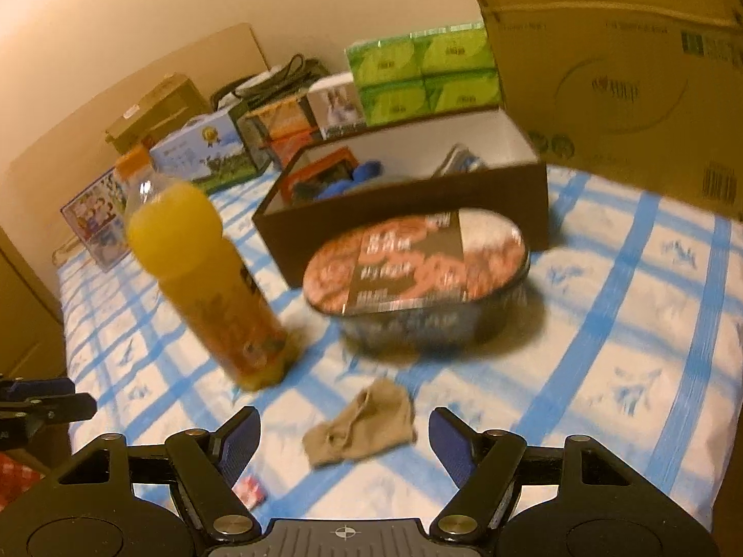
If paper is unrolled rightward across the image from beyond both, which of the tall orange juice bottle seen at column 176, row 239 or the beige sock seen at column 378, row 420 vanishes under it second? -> The beige sock.
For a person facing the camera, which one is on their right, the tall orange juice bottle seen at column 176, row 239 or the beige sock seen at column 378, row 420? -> The tall orange juice bottle.
